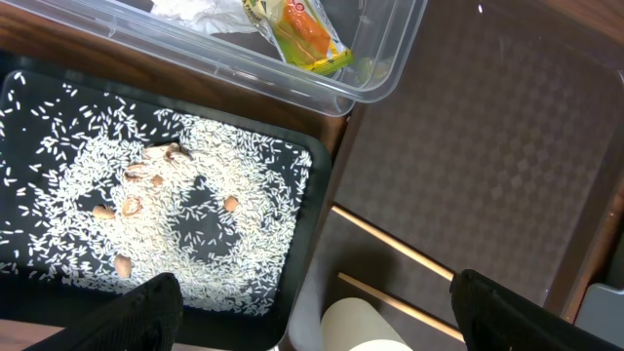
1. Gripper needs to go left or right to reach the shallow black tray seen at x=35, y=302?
left
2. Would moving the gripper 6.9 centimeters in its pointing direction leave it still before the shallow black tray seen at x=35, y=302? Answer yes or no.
yes
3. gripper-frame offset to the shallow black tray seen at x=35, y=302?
22.5 centimeters to the left, 13.1 centimeters down, 11.1 centimeters forward
